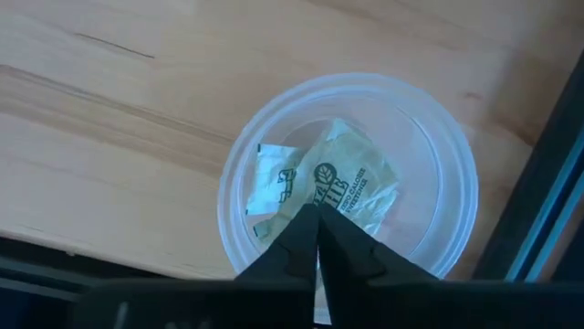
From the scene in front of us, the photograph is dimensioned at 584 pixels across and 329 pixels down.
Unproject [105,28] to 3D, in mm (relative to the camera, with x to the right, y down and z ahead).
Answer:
(-91, -66, 142)

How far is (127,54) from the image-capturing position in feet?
0.48

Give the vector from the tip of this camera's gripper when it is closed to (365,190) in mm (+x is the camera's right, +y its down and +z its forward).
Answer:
(20, -8, 16)

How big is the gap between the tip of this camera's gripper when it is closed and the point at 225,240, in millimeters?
39

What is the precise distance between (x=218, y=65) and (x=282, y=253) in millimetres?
115

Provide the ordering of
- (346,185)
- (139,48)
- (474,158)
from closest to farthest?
1. (346,185)
2. (139,48)
3. (474,158)

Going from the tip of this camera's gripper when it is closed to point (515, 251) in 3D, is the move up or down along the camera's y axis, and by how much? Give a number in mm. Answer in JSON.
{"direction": "down", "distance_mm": 32}

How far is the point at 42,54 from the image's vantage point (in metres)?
0.14

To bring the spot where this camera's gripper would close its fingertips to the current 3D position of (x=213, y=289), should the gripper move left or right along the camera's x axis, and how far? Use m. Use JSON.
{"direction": "left", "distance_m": 0.019}

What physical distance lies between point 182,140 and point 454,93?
147mm

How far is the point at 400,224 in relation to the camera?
0.17 metres

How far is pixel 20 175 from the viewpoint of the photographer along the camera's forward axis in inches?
6.08

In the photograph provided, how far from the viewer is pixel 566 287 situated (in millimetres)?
33

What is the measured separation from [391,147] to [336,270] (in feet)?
0.33

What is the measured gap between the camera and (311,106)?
0.15 meters

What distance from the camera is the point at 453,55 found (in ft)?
0.50

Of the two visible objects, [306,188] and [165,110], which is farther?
[165,110]

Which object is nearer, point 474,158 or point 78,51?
point 78,51

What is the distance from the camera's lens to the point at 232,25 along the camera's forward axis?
145 mm

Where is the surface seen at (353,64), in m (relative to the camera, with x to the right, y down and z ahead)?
(0.032, -0.052, 0.152)

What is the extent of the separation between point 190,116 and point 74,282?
0.12m

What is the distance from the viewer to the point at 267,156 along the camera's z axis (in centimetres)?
12.9

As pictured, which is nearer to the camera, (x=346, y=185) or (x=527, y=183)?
(x=346, y=185)

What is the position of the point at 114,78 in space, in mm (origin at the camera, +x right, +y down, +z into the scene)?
(-89, -44, 147)

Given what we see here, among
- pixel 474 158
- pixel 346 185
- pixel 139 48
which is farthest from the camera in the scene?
pixel 474 158

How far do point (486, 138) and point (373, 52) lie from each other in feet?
0.26
